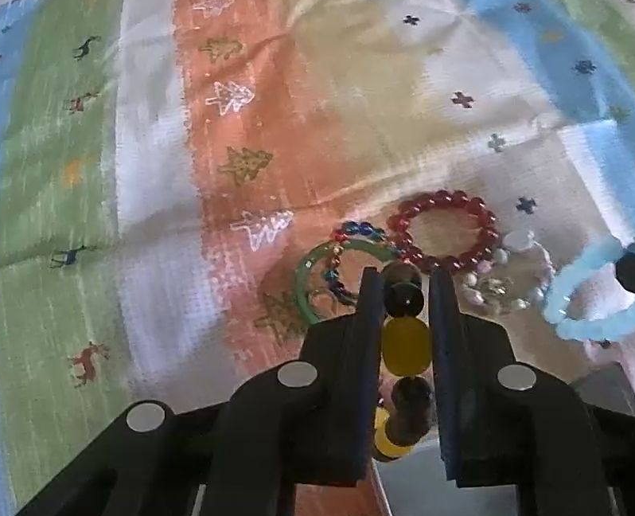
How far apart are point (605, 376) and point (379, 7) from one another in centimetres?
39.9

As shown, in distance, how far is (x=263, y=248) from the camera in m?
0.331

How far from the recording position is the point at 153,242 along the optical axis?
0.328 meters

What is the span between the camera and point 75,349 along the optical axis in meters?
0.300

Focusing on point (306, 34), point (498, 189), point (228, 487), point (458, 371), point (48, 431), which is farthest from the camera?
point (306, 34)

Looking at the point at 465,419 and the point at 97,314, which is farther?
the point at 97,314

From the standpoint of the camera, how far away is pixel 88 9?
1.514ft

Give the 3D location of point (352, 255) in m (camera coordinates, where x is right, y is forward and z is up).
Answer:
(0.024, 0.334, 0.002)

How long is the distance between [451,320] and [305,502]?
20.9 centimetres

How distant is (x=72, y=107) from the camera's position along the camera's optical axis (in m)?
0.396

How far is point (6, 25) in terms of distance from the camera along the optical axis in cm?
46.5

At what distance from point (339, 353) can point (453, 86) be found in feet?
1.193

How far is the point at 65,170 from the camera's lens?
36.5 cm

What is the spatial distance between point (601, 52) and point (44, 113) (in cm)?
56.4

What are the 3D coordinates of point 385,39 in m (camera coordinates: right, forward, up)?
(0.061, 0.423, 0.204)

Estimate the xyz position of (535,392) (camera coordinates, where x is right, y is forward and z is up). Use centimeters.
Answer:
(3.5, 7.3, -2.4)

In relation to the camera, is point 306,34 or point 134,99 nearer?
point 134,99

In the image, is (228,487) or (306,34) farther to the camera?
(306,34)

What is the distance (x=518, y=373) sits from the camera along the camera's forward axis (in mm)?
78

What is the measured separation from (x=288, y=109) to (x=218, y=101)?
62 millimetres

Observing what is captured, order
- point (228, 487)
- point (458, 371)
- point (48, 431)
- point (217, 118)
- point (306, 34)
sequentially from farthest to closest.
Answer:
point (306, 34) → point (217, 118) → point (48, 431) → point (458, 371) → point (228, 487)

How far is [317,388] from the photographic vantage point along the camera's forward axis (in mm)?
81

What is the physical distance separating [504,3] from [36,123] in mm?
498
